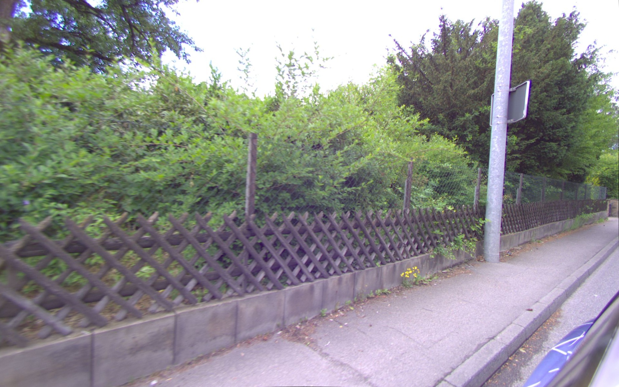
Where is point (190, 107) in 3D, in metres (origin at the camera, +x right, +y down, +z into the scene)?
(-1.40, -0.96, 3.90)

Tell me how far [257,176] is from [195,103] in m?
1.25

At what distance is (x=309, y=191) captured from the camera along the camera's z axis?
11.8 ft

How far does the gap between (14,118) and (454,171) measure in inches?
274

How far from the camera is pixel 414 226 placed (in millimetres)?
4761

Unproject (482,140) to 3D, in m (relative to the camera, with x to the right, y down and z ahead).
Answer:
(4.37, -1.17, 7.92)

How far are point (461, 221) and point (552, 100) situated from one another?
479cm

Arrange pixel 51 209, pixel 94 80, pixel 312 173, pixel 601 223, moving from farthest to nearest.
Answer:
1. pixel 601 223
2. pixel 312 173
3. pixel 94 80
4. pixel 51 209

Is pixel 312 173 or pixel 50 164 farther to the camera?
pixel 312 173

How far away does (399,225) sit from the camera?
425cm

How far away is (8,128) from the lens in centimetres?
273

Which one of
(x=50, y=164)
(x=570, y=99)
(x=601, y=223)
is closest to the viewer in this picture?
(x=50, y=164)

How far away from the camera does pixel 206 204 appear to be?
10.6ft

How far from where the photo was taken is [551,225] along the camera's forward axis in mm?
9568

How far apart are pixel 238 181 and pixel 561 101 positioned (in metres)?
10.1

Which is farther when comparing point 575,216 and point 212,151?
point 575,216

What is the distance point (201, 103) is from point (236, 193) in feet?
3.79

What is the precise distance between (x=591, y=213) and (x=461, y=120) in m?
11.4

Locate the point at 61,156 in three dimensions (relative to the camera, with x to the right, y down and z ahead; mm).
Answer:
(-1928, -256, 2533)

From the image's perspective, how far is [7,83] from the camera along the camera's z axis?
251 centimetres

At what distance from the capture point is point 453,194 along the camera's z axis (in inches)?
251

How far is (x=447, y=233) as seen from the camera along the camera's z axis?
5.22 metres

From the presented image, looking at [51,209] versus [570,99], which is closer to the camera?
[51,209]
